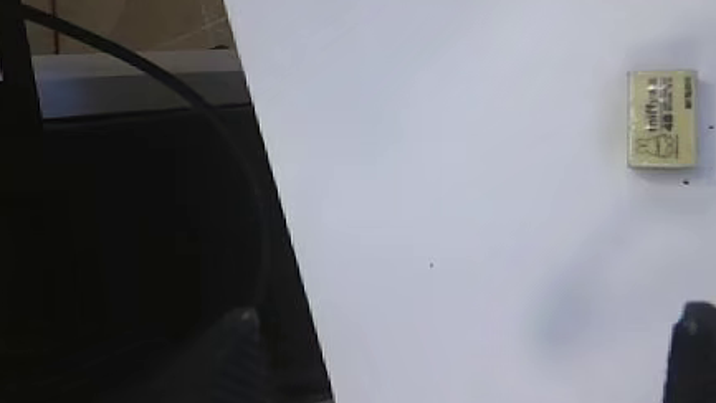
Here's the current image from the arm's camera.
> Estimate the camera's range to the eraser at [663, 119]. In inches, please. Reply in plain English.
The distance between the lens and the eraser at [663, 119] is 10.3 in.
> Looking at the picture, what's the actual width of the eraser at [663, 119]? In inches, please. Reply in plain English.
A gripper closing on the eraser at [663, 119] needs an opening of about 0.8 in.
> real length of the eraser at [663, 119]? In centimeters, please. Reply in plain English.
From one end to the other, the eraser at [663, 119] is roughly 3.2 cm.
